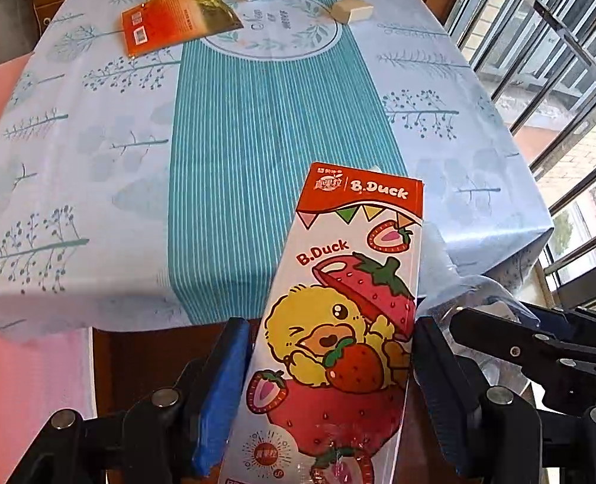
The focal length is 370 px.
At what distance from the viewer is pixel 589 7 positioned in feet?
1.467

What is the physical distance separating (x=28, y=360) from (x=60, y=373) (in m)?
0.071

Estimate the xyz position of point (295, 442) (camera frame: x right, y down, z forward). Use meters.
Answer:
(-0.002, 0.059, 0.097)

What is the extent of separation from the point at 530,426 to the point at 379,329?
60 millimetres

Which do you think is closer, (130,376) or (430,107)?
(430,107)

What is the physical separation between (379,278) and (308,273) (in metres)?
0.025

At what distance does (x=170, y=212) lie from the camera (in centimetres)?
30.5

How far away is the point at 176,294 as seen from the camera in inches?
11.90

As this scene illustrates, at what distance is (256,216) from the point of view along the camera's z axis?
1.029 feet

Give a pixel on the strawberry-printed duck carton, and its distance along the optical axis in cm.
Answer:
(344, 341), 11.3 cm

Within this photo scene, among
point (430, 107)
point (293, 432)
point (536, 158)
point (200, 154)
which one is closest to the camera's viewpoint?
point (293, 432)

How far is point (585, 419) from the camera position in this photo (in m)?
0.058

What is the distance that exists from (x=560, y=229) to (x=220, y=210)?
2.488ft

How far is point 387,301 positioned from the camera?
120mm

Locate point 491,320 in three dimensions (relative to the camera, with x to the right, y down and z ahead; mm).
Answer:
(90, 38, 150)

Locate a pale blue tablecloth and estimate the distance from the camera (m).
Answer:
(36, 164), 0.309 m

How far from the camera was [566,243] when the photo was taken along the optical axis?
65.7cm

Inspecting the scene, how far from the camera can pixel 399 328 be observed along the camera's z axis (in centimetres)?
11.5

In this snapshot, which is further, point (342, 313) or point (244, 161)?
point (244, 161)
